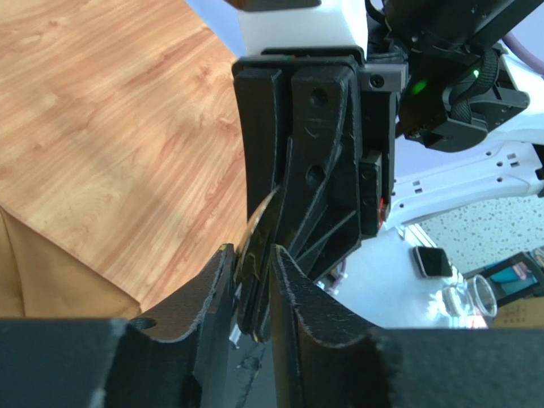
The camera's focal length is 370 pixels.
Prompt: Next, the distance between the spot at pixel <432, 58> and the spot at pixel <240, 197>. In centimetres, please. Number only.
Response: 37.8

Prompt: Give me the range from the camera to the spot at pixel <180, 190>. In centimetres, please. Number only.
Response: 49.0

Prompt: Distance, the spot at pixel <169, 310> to the spot at pixel <289, 84>, in centimetres? Number only.
Response: 11.5

Prompt: how far away is the spot at pixel <169, 310> from the camera in this shot
In centimetres, please. Number only.
Response: 8.0

Prompt: Looking at this photo, what's the depth of the spot at pixel <240, 197>, in centimetres? Number only.
Response: 55.9

Prompt: Of the spot at pixel <10, 34> and the spot at pixel <289, 84>, which is a longer way from the camera?
Response: spot at pixel <10, 34>

